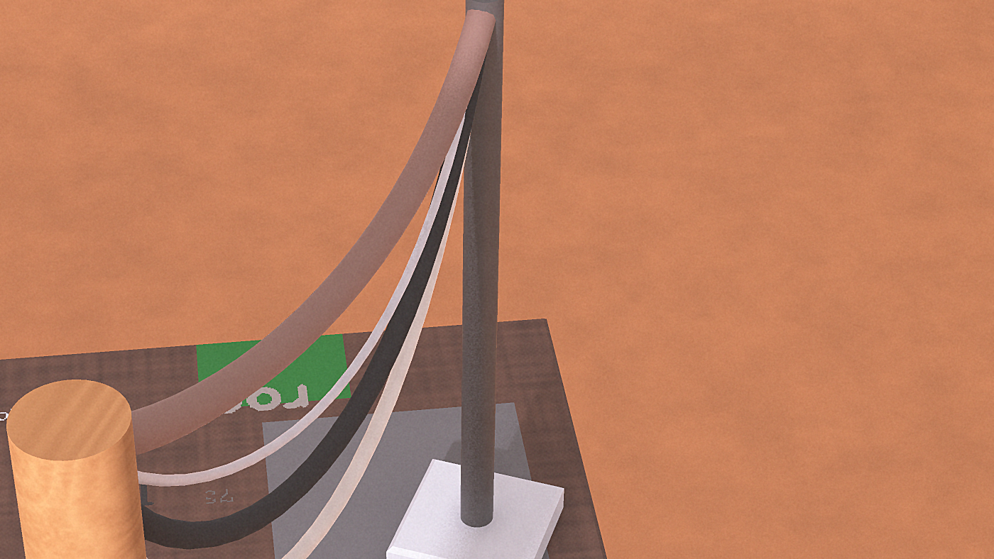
depth to pixel column 145, row 37 - 245 centimetres
farther from viewpoint pixel column 569, row 40 vs pixel column 463, row 507 - pixel column 569, row 40
pixel column 263, row 538 distance to camera - 97 centimetres
depth of pixel column 162, row 410 - 58 centimetres
sensor-to-pixel column 329, row 178 distance - 225 centimetres
range to pixel column 797, row 275 - 214 centimetres
